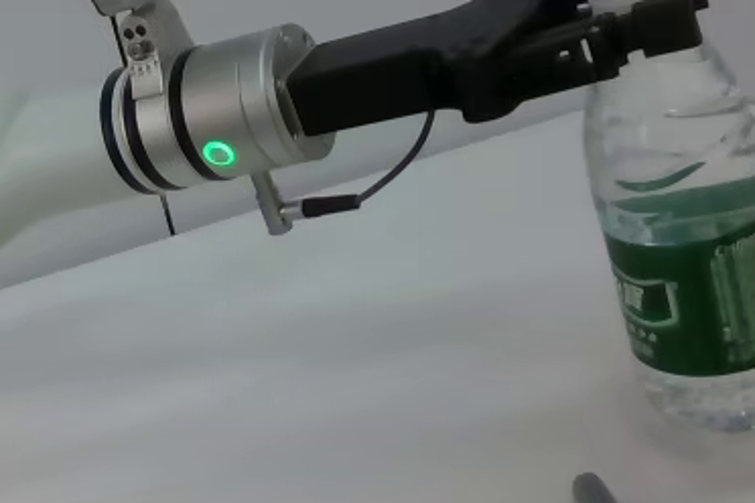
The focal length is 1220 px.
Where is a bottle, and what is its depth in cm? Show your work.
Pixel: (680, 181)
Edges: (655, 58), (730, 430)
Size in the image = √((730 − 655)² + (430 − 58)²) = 379 px
Real size ≈ 14.6 cm
Distance from the camera = focal length × real size / size in the image = 1220 × 14.6 / 379 = 47.0 cm
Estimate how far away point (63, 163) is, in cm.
56.4
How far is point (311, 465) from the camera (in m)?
0.525
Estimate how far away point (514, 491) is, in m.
0.471
